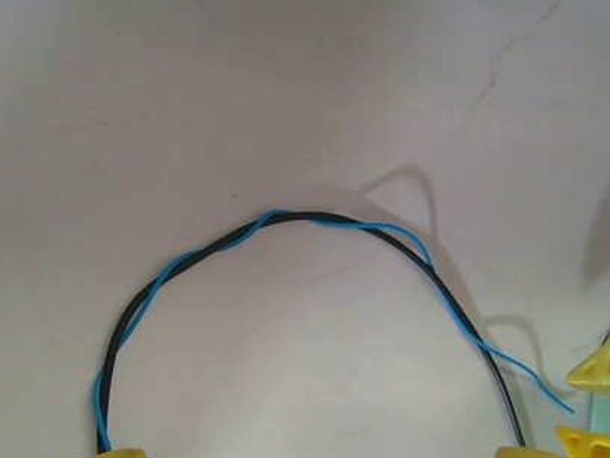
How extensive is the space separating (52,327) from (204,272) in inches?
2.10

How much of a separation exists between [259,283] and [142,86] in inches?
3.18

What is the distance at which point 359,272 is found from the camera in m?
0.24

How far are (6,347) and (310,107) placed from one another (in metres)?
0.14

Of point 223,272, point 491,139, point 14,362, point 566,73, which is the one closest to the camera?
point 14,362

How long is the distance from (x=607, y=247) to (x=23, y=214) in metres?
0.29

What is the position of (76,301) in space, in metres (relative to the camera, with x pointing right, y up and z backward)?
(-0.074, -0.024, -0.189)

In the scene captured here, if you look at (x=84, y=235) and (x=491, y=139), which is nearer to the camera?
(x=84, y=235)

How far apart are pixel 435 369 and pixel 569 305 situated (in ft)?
0.31

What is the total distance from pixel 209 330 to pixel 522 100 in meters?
0.19

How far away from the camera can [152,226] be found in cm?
20.2

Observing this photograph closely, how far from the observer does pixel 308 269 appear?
9.09 inches

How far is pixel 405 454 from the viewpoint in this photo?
253 millimetres

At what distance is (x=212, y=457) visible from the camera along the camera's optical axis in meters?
0.21

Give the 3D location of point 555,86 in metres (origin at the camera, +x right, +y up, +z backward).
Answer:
(0.128, 0.073, -0.301)

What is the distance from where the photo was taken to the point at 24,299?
0.598 feet

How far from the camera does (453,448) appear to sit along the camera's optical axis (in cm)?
26.7

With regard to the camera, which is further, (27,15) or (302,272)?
(302,272)

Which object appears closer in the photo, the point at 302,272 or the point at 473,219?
the point at 302,272

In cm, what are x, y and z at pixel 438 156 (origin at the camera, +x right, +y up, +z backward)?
(5.9, 3.2, -26.3)

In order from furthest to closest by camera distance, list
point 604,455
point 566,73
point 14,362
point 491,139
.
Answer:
point 566,73, point 491,139, point 604,455, point 14,362

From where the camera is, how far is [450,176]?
266 mm

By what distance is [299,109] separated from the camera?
22.9cm
